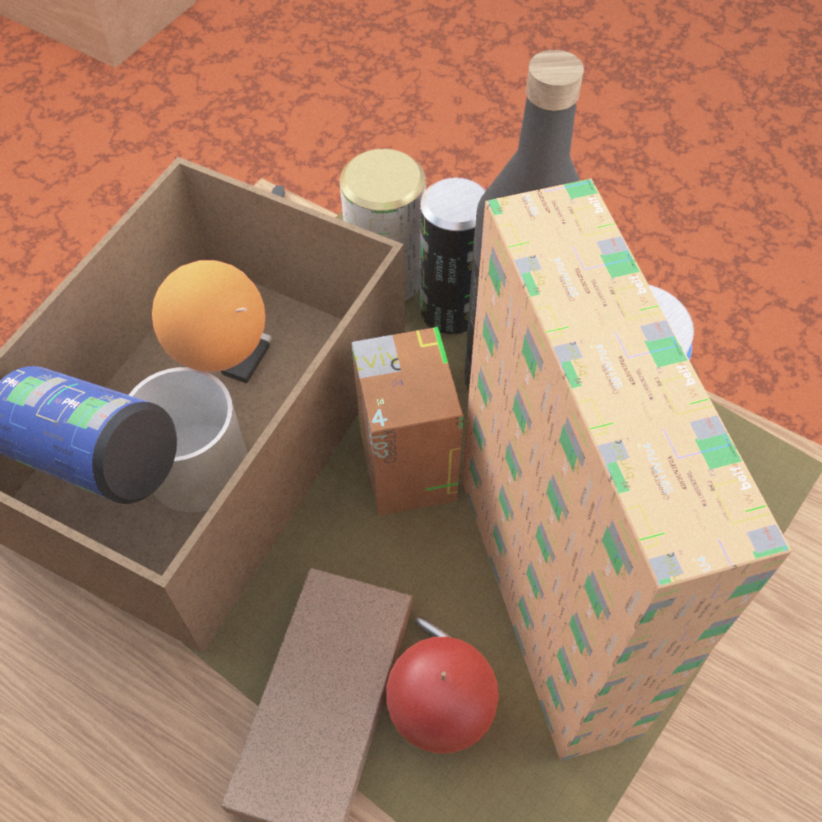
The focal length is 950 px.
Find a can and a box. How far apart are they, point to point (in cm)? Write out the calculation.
Can: at (85, 434), depth: about 57.7 cm
Box: at (408, 420), depth: about 61.4 cm
Gap across the image: about 19.6 cm
Depth gap = 61.4 - 57.7 = 3.7 cm
Total distance = sqrt(gap across the image^2 + depth gap^2) = sqrt(19.6^2 + 3.7^2) = 19.9 cm
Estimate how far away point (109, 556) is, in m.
0.566
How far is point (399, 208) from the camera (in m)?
0.720
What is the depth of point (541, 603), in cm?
56.5
